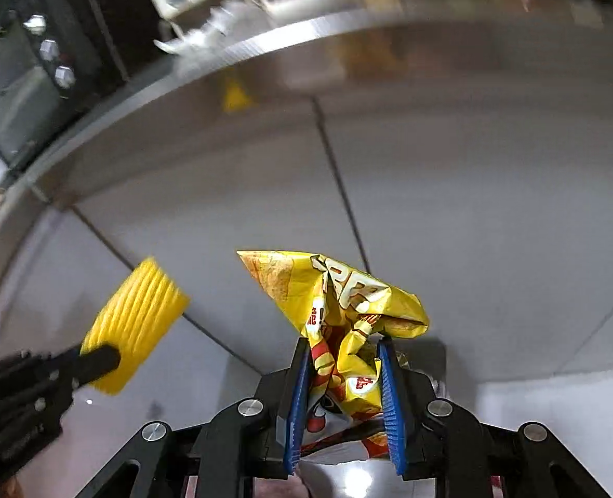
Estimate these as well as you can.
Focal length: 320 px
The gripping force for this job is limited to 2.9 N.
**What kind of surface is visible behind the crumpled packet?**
Large grey tiles

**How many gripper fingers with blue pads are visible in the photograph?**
Two

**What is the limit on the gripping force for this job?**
2.9 N

**Can you estimate how far the steel counter seen at (497, 32) is from the crumpled yellow snack bag seen at (343, 303)? (Unit: centimetres)**
That's roughly 16.0 centimeters.

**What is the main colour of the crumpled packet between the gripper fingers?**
Yellow

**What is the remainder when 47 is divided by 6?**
The remainder is 5.

